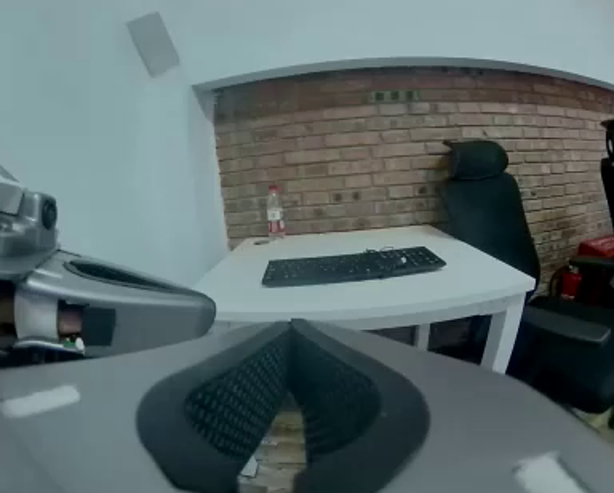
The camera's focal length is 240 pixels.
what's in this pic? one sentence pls A wrist camera looks past grey and black gripper jaws at a white desk holding a keyboard and a bottle, with a brick wall behind and a black office chair to the right.
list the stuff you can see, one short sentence A white desk, a black keyboard, a plastic bottle with a red cap, black office chairs, a brick wall and grey gripper parts.
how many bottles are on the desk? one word One
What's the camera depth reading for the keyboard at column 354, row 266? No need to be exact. 59 cm
